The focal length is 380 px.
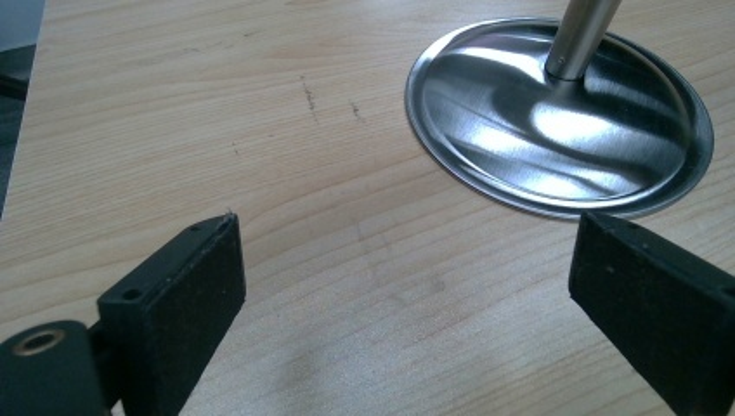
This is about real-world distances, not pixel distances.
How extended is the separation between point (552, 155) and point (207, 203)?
0.156m

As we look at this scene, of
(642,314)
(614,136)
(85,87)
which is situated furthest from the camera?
(85,87)

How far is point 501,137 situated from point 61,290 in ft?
0.648

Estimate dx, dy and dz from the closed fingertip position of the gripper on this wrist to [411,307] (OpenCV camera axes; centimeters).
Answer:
(0.6, 2.9, 2.5)

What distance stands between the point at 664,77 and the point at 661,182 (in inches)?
2.83

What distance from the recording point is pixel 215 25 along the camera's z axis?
0.804 feet

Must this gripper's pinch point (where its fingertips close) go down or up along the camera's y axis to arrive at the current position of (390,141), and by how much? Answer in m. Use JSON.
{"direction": "up", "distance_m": 0.040}

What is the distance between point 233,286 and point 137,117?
0.160m

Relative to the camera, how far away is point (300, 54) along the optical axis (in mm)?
225

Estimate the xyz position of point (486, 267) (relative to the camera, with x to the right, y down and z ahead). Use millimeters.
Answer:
(46, 23, 146)

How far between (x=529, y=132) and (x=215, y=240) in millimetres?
150

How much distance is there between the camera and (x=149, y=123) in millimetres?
198

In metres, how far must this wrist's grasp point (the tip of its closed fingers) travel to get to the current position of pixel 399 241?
0.041

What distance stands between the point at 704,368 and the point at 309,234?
0.126 metres

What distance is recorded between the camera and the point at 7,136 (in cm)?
103.5

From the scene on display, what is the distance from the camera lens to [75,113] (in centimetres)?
20.4

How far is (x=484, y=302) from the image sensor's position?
5.45 inches

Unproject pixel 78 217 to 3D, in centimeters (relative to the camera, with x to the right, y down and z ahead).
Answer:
(-12.9, 0.4, 16.7)

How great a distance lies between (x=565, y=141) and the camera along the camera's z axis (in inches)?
6.78

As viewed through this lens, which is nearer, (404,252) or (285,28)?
(404,252)

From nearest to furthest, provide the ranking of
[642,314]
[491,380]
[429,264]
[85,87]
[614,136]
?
[642,314]
[491,380]
[429,264]
[614,136]
[85,87]

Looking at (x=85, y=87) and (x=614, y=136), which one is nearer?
(x=614, y=136)

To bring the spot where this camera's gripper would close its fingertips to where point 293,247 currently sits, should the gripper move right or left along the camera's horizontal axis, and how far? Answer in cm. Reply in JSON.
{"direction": "left", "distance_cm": 4.0}

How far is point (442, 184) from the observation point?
0.552 feet

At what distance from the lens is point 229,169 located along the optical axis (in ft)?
0.586

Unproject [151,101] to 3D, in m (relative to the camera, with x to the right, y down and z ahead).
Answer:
(-0.120, -0.059, 0.207)

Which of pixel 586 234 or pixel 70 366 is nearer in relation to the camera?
pixel 70 366
